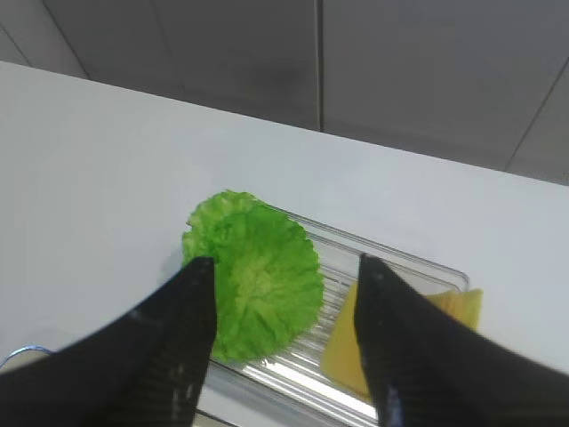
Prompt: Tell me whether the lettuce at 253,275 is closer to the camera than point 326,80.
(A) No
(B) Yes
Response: (B) Yes

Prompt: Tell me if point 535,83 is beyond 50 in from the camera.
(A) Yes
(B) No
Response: (B) No

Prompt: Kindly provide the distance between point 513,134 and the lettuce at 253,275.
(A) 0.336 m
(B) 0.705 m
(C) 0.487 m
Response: (B) 0.705 m

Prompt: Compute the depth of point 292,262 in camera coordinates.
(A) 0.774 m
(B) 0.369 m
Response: (B) 0.369 m

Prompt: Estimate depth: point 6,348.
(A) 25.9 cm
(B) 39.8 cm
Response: (B) 39.8 cm

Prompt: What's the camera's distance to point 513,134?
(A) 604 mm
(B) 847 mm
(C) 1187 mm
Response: (B) 847 mm

